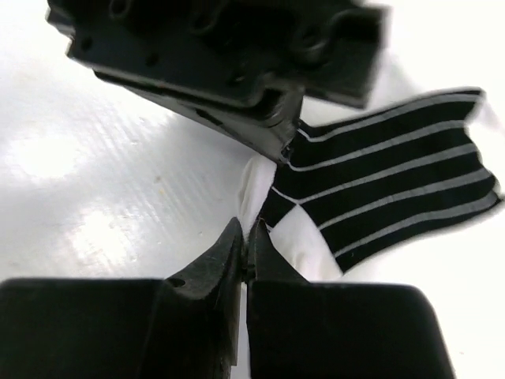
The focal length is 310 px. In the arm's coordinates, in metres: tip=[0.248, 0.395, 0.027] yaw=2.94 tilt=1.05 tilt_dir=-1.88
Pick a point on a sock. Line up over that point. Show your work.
Sock: at (374, 181)
Where the gripper would land: (243, 227)
Error right in the image: about 0.077 m
Error up in the image: about 0.027 m
Image right, in the arm's axes = (cos(yaw), sin(yaw)) = (cos(2.94), sin(2.94)) = (-0.980, 0.200)
Image up, in the arm's axes = (-sin(yaw), cos(yaw)) = (-0.200, -0.980)
Move = error right * image right + error up * image up = 0.077 * (-0.980, 0.200) + 0.027 * (-0.200, -0.980) = (-0.081, -0.011) m
Goal = tip + move = (0.248, 0.395) + (-0.081, -0.011) = (0.167, 0.384) m
Length of the move = sqrt((-0.081)^2 + (-0.011)^2) = 0.082 m
Lined up before the move (within 0.02 m)? 0.082 >= 0.02, so no
